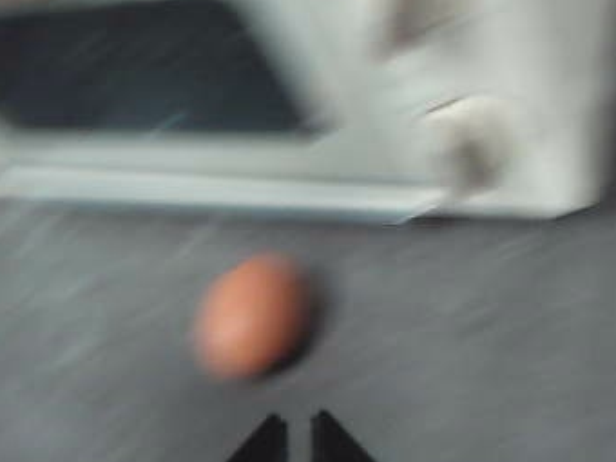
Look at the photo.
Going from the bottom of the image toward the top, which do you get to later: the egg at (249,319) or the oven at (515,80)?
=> The oven
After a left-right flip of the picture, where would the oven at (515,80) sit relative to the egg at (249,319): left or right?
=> Left
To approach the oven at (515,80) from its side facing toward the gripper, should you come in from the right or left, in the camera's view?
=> Left
